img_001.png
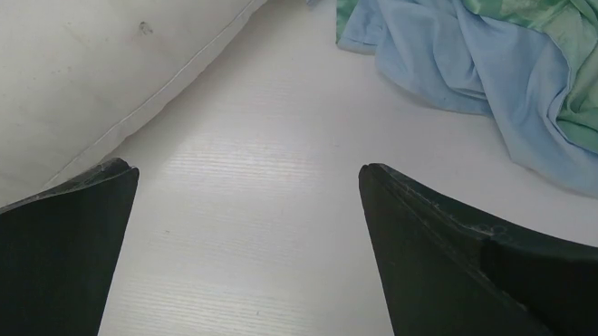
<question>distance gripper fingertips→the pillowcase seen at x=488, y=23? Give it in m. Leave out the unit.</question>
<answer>0.411</answer>
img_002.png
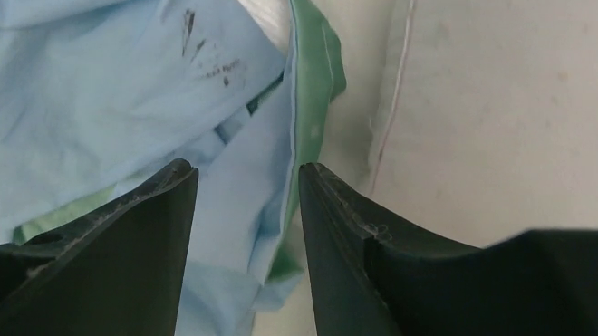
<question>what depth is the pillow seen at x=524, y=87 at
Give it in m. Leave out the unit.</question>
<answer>0.145</answer>
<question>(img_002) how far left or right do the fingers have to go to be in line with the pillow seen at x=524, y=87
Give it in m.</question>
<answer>right by 0.105</answer>
